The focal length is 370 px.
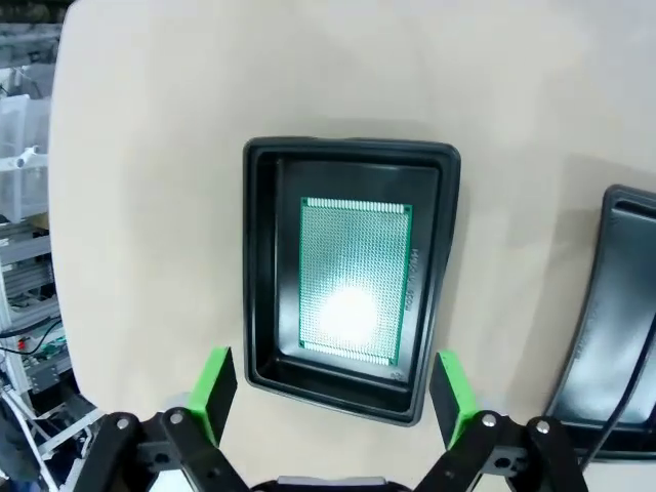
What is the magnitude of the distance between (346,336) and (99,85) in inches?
14.48

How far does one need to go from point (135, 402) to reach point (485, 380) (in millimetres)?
413

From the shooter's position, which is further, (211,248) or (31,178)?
(31,178)

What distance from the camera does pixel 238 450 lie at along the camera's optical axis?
35.3 cm

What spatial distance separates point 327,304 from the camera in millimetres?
274

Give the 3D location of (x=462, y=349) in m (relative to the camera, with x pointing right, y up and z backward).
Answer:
(0.097, -0.066, -0.244)

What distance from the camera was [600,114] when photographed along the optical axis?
0.175 m

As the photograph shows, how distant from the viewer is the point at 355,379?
0.901 feet

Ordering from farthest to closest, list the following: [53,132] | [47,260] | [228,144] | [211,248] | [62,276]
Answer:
[47,260], [62,276], [53,132], [211,248], [228,144]

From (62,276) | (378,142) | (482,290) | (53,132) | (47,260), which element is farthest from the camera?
(47,260)

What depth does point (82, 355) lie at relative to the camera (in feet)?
1.436

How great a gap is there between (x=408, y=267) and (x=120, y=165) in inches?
11.65

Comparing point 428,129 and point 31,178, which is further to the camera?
point 31,178

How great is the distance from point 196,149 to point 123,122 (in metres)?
0.109

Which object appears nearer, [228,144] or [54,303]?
[228,144]

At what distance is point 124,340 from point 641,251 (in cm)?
50.5

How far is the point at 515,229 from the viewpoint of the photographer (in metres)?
0.215

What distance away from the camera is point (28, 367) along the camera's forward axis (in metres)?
1.093

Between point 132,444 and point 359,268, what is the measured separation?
0.195 metres

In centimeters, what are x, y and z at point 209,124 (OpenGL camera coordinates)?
(-9.7, 10.9, -27.8)

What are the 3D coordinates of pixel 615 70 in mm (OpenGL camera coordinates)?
(189, 122, -163)

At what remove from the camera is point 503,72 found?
7.63 inches

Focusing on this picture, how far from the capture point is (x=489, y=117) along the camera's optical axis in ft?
0.673
